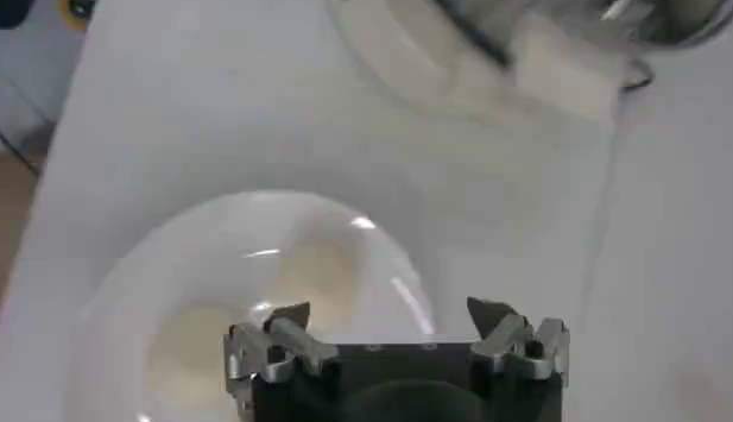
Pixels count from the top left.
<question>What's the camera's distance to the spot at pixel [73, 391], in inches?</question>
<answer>11.2</answer>
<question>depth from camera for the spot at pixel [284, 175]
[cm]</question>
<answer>36.2</answer>
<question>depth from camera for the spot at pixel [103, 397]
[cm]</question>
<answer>29.8</answer>
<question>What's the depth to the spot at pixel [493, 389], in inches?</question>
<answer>4.8</answer>
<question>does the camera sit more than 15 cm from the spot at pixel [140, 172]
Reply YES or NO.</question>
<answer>YES</answer>
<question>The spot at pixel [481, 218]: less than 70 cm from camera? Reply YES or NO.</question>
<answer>YES</answer>
